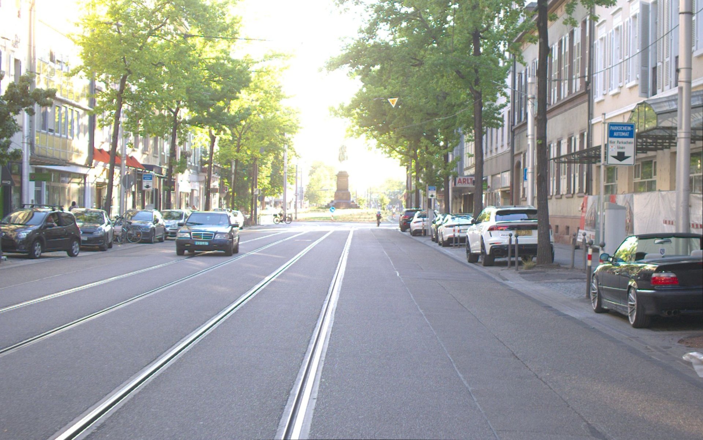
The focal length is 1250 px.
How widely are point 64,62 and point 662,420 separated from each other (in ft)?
167

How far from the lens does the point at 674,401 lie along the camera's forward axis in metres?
10.3

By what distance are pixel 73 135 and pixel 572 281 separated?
36921mm

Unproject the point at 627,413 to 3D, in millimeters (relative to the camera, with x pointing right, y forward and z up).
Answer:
(2133, 9602, -1504)

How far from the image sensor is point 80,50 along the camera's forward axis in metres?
60.3

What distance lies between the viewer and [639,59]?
137ft

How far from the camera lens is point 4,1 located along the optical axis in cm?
4767

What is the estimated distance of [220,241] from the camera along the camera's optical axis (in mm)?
38780

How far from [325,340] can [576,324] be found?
14.6ft

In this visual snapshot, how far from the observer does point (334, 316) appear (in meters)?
17.3

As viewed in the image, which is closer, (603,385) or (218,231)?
(603,385)

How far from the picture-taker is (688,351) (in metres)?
14.2

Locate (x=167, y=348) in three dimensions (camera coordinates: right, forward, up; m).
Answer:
(-1.88, 13.02, -1.37)

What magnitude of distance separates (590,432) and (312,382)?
9.49 ft

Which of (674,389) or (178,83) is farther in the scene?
(178,83)

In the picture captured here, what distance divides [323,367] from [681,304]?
6185mm

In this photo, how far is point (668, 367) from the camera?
12.6 meters

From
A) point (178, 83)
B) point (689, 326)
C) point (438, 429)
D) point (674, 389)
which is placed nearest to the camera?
point (438, 429)

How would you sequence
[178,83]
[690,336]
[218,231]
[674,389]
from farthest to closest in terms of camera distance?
1. [178,83]
2. [218,231]
3. [690,336]
4. [674,389]

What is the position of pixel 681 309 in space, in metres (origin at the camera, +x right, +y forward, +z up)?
(4.34, 16.35, -1.21)

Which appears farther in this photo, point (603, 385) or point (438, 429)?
point (603, 385)

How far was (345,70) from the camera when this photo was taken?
50.2m

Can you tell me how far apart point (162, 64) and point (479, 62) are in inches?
519
